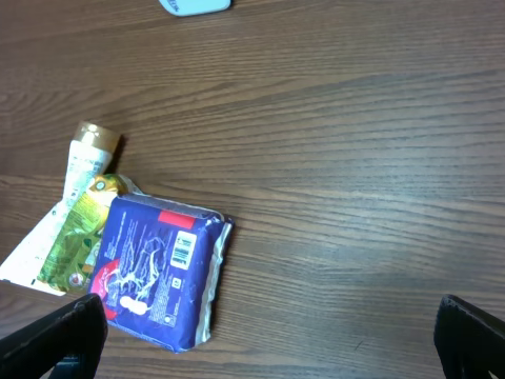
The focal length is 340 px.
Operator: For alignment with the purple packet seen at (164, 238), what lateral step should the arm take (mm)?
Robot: left 99 mm
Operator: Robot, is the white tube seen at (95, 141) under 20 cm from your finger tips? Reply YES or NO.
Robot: NO
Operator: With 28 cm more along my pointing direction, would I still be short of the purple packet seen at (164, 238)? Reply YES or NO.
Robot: NO
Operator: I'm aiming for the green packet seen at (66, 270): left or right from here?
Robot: left
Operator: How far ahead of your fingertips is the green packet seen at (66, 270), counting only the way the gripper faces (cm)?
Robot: 21.7 cm
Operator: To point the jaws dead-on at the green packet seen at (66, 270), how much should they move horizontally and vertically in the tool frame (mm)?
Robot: left 215 mm / down 157 mm
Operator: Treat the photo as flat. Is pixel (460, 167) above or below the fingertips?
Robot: above
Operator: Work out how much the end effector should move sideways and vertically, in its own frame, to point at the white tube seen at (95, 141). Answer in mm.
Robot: left 201 mm / down 42 mm
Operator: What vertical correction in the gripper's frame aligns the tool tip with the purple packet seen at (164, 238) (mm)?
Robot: down 106 mm
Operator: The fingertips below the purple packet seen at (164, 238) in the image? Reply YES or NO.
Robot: YES
